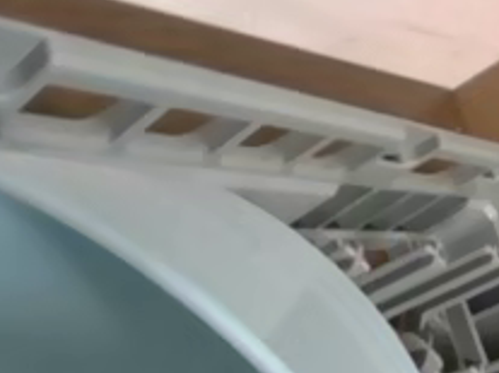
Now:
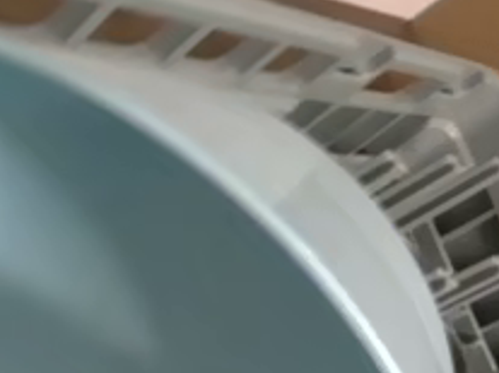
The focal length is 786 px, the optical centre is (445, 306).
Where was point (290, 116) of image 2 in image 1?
[323, 207]
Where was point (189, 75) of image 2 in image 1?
[230, 166]
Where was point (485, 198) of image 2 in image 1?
out of view
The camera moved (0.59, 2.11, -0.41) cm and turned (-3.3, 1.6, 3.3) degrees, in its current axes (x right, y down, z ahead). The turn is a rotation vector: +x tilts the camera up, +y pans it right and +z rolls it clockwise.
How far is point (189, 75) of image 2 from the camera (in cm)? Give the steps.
Same point in image 1: (230, 166)
Lens distortion: small
With the camera's turn undone = (230, 166) rotated by (3.3, -1.6, -3.3) degrees = (194, 131)
Parallax in y = 131 - 75 = 56 px
Pixels from centre = 131 - 306 = -175 px
Depth = (focal length * move down - pixels from centre * move ahead) / parallax = (786 * 2.11 - (-175) * (-0.41)) / 56 = (1658.46 - 71.75) / 56 = 1586.71 / 56 = 28.3 cm
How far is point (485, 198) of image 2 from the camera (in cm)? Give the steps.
Same point in image 1: out of view, so can't triangulate
Estimated depth ≈ 47.3 cm
